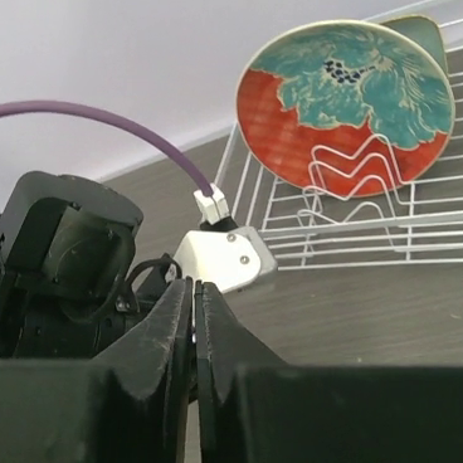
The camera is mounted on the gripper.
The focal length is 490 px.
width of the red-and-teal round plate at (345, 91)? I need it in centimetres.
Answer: approx. 21.2 centimetres
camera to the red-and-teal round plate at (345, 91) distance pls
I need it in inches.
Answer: approx. 19.4 inches
